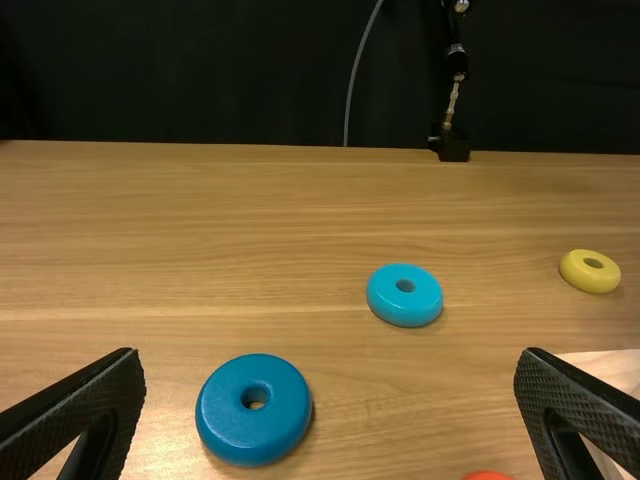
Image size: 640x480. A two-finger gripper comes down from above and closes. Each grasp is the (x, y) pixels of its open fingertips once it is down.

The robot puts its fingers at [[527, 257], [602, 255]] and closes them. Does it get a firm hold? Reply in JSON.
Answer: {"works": false, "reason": "slips"}

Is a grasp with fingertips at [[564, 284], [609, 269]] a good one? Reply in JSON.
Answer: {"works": true}

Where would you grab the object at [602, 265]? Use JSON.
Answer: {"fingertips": [[547, 259], [628, 295]]}

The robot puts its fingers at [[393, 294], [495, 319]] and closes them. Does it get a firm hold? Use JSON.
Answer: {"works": false, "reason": "finger_hits_object"}

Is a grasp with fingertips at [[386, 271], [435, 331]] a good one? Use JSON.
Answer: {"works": true}

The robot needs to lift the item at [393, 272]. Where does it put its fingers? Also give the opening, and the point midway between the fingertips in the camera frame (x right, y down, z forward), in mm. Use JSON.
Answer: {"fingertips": [[354, 287], [453, 313]], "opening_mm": 82, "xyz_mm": [66, 51, 324]}

